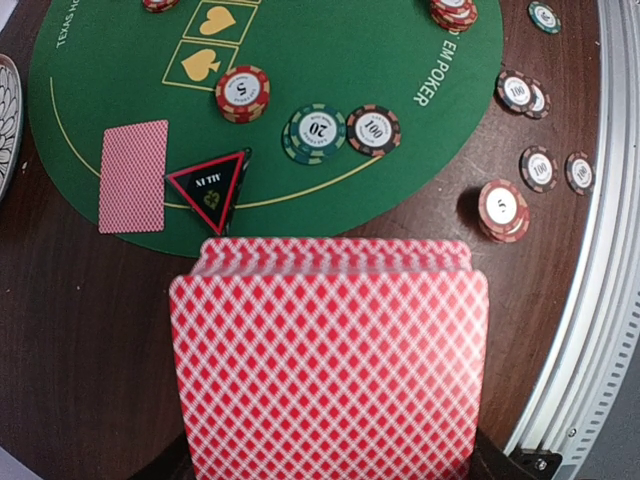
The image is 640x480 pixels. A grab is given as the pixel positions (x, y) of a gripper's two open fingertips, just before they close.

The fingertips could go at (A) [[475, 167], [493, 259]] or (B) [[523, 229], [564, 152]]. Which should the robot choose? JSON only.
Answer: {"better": "A", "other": "finger_hits_object"}

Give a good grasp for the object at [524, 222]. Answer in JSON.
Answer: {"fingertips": [[489, 167], [501, 255]]}

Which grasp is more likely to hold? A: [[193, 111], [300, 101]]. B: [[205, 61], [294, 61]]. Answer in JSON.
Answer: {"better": "A", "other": "misses"}

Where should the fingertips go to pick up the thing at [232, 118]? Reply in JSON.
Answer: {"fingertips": [[208, 117], [282, 77]]}

